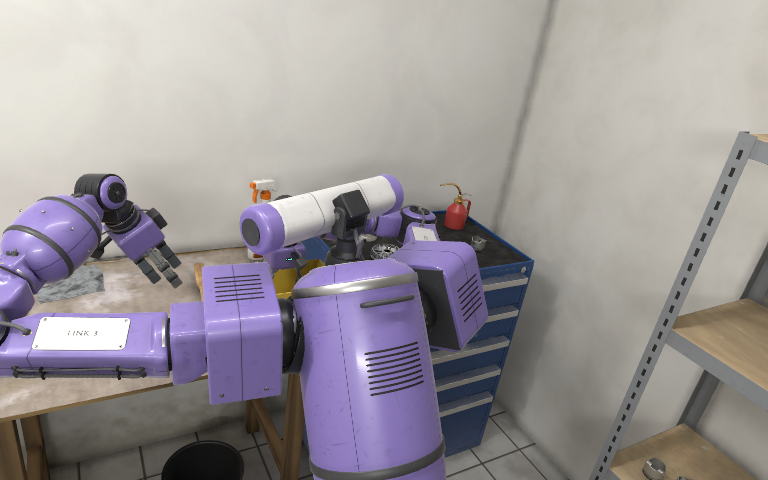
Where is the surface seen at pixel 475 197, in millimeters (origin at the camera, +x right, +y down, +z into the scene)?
(385, -179, 2255)

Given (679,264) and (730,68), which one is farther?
(679,264)

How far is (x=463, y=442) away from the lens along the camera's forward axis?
216.9 centimetres

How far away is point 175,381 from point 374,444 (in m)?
0.322

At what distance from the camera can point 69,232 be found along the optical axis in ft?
2.885

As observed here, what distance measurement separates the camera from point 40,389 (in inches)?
44.54

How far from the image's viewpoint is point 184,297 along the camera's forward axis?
1.508 m

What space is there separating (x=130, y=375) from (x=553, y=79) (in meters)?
1.787

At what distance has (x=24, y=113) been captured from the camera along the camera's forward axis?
1367 millimetres

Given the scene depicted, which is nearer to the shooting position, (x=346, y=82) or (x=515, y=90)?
(x=346, y=82)

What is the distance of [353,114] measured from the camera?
181.2 cm

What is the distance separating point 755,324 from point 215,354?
1.321 m

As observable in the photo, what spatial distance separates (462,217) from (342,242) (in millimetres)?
1167

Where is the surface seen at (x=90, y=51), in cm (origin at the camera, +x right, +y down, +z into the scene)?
(-75.4, -48.4, 137.6)

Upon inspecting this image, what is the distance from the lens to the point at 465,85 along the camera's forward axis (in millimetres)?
1978

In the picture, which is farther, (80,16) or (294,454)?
(294,454)

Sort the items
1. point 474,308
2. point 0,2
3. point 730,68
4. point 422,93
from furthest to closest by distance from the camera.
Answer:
point 422,93
point 730,68
point 0,2
point 474,308

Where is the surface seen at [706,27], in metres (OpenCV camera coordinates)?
(0.920, -0.606, 1.528)

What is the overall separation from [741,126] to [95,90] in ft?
5.740

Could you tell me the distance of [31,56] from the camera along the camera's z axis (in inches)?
52.06

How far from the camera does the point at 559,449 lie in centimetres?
217.9

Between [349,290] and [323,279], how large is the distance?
5.0 centimetres

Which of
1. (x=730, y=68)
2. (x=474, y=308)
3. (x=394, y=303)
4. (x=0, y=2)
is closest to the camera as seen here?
(x=394, y=303)
